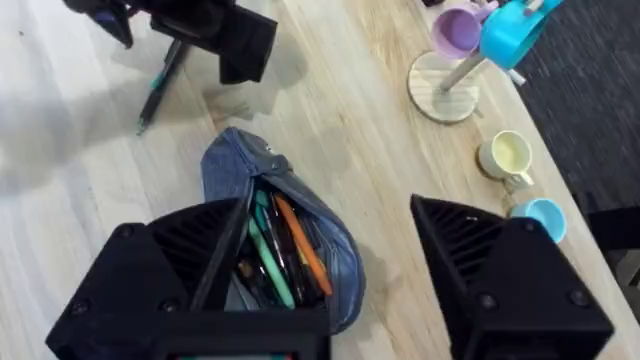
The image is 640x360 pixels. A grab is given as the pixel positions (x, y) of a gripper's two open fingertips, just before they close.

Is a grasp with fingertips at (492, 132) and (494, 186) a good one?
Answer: Yes

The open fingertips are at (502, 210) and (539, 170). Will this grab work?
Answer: No

